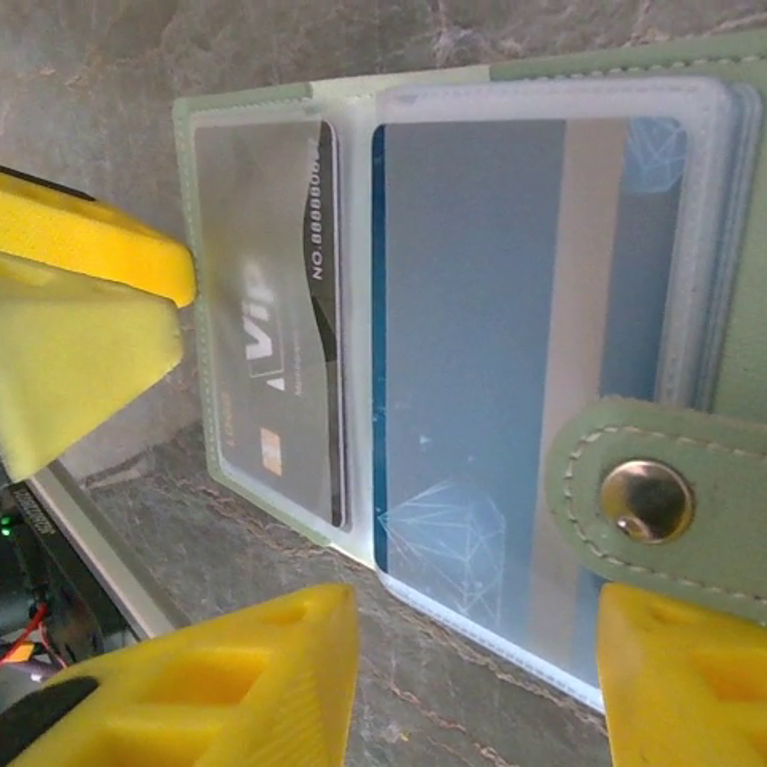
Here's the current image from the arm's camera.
<question>What left-right shift would put the TCP in line with the dark card at (278, 352) (m)? Number only. Count right as positive.</question>
<answer>-0.05</answer>
<question>remaining fingertip advance to the dark card at (278, 352) (m)? Number only.</question>
<answer>0.06</answer>
<question>In the camera's picture, would you move the gripper up or down to point at the dark card at (278, 352)?</question>
<answer>up</answer>
